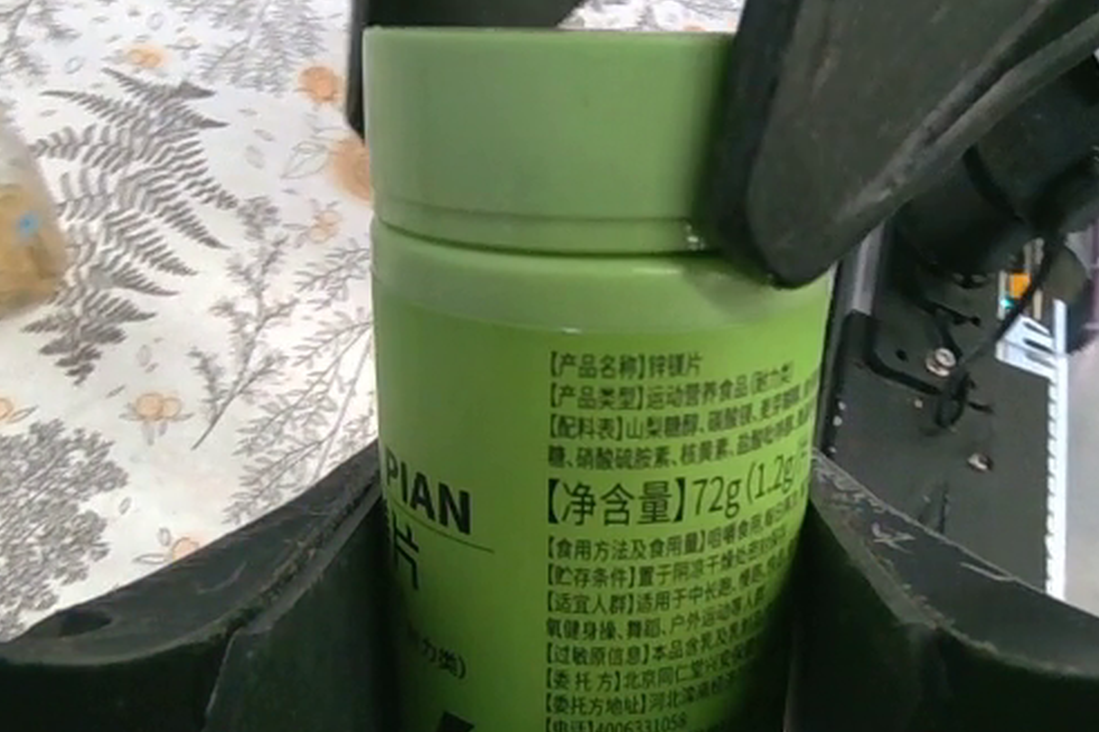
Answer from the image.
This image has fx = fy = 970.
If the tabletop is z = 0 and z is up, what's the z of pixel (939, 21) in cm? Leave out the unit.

33.7

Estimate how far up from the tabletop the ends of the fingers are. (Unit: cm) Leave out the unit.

25.0

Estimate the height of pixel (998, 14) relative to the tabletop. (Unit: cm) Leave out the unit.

33.6

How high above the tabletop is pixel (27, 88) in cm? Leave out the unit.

0.0

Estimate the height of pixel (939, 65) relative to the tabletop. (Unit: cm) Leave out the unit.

33.4

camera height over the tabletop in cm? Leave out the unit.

38.5

